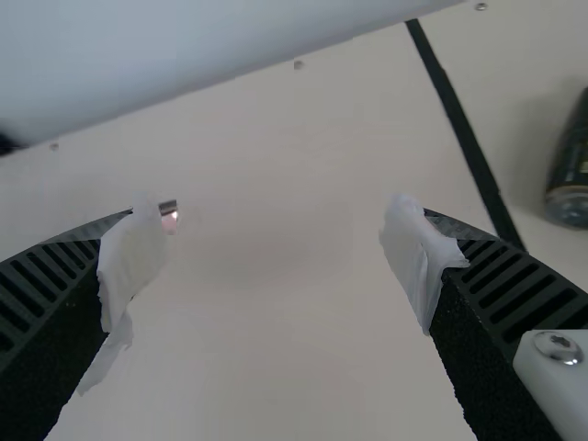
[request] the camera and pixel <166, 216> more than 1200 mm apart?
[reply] No.
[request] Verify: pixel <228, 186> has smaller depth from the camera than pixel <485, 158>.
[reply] No.
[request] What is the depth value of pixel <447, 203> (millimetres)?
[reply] 377
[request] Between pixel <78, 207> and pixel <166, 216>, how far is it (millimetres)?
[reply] 155
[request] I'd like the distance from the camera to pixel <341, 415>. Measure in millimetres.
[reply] 318
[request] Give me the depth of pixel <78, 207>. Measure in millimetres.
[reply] 519
